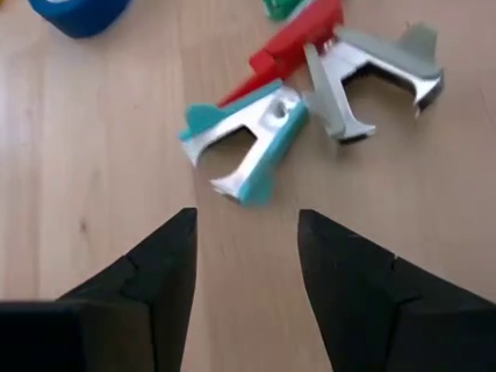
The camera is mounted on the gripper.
Q1. Which way would a fan aimed from the grey staple remover at (373, 64) at the teal staple remover at (278, 126) push the air, left or right as seen by the camera?
[A] left
[B] right
A1. A

Q2. If you cut out the grey staple remover at (373, 64) and the small red stapler at (297, 44) and pasted them in a row keeping their left-to-right order, which would be leftmost, the small red stapler at (297, 44) or the grey staple remover at (373, 64)?
[A] the small red stapler
[B] the grey staple remover
A2. A

Q3. If your eyes travel up the frame, which of the grey staple remover at (373, 64) or the teal staple remover at (278, 126) is the final one they meet?
[A] the teal staple remover
[B] the grey staple remover
A3. B

Q4. If the photo were flipped upside down, which of the teal staple remover at (278, 126) or the small red stapler at (297, 44) would end up nearer the bottom edge?
[A] the small red stapler
[B] the teal staple remover
A4. A

